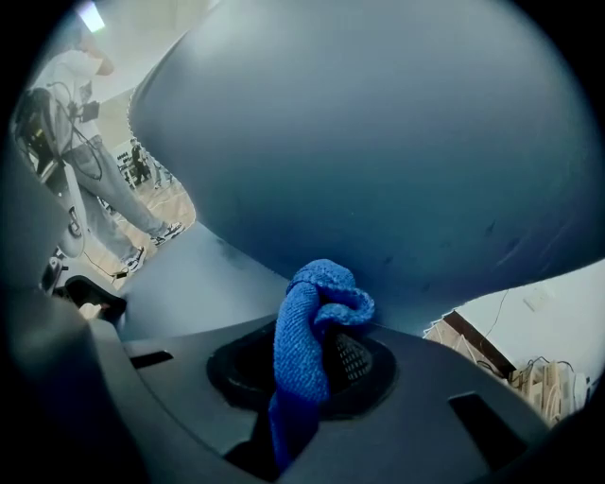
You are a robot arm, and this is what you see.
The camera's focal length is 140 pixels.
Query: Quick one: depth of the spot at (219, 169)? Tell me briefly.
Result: Somewhere near 11.1 centimetres.
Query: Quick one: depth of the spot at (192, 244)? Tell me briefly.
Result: Somewhere near 19.6 centimetres.
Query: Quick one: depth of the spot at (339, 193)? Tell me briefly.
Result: Somewhere near 6.9 centimetres.
